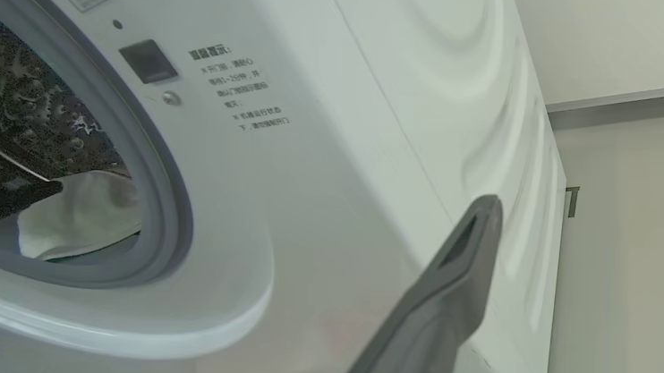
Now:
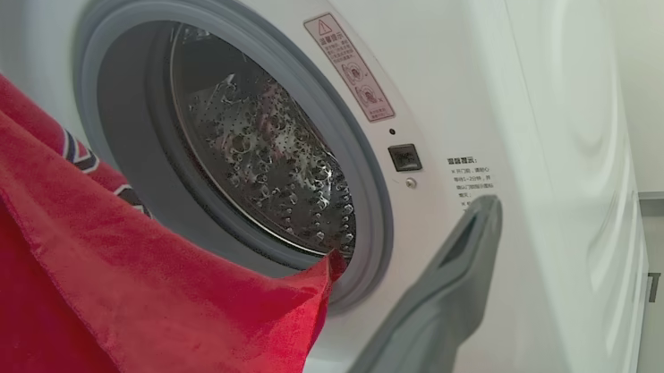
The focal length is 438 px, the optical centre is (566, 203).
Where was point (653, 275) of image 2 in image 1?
[572, 189]
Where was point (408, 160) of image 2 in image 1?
[155, 66]
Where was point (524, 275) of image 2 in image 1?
[354, 205]
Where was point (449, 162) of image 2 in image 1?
[194, 56]
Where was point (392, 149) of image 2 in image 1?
[126, 51]
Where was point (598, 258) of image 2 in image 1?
[482, 177]
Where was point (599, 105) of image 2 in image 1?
out of view
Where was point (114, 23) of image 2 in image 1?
out of view
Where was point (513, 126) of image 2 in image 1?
out of view
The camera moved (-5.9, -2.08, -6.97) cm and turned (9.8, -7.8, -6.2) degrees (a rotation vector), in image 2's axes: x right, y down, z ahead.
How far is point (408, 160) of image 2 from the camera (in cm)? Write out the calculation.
Same point in image 1: (155, 66)
Lens distortion: too large to triangulate
Depth ≈ 33.7 cm
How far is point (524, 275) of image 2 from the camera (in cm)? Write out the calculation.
Same point in image 1: (354, 205)
Lens distortion: small
Without the rotation = (354, 205) rotated by (-9.8, 7.8, 6.2) degrees = (419, 260)
Parallax in x = 419 - 524 = -105 px
Pixels from centre = 419 - 566 = -147 px
Depth = (focal length * move right - pixels from centre * move ahead) / parallax = (438 * (-5.9) - (-147) * (-6.97)) / (-105) = (-2584.2 - 1024.59) / (-105) = -3608.79 / (-105) = 34.4 cm
